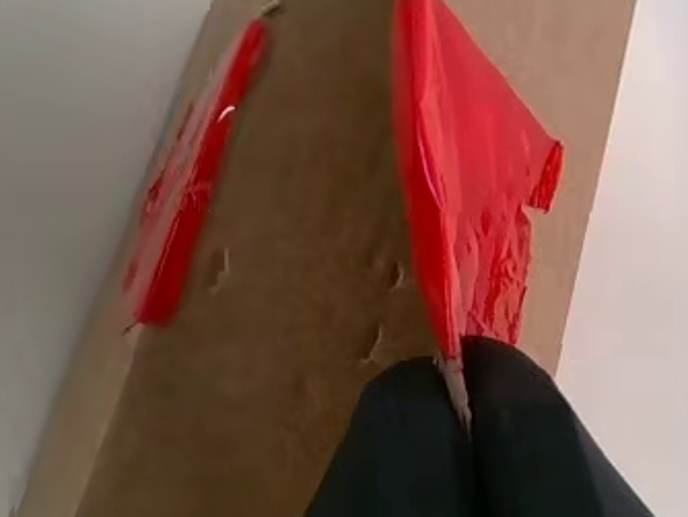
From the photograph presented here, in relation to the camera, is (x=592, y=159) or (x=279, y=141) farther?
(x=592, y=159)

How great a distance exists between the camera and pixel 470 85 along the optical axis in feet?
0.368

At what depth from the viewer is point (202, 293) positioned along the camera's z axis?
0.103 meters

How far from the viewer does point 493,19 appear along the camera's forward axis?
12.4 centimetres

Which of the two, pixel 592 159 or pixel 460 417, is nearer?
pixel 460 417

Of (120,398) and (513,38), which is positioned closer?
(120,398)

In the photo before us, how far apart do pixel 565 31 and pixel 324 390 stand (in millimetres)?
83

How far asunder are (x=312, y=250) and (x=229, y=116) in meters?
0.022

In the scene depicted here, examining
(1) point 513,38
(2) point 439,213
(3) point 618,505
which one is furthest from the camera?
(1) point 513,38

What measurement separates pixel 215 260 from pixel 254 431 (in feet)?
0.074

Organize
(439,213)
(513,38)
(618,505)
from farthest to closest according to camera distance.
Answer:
(513,38), (439,213), (618,505)

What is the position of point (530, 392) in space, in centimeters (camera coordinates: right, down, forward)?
(1.8, 1.3, 7.6)

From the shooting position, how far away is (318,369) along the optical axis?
10.0 cm

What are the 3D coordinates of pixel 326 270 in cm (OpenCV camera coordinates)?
(-0.2, 0.2, 10.4)

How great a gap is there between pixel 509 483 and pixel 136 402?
51 mm

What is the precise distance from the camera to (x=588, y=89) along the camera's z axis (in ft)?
0.498

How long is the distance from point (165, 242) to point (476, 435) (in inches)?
2.04

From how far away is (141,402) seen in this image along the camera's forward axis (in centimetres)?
9.8

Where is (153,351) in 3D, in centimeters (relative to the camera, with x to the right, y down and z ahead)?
(-2.3, 1.1, 10.0)

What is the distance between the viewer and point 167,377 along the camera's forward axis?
100mm

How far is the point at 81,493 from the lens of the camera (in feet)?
0.308

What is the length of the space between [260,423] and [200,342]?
0.013 m

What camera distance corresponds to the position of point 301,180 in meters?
0.108
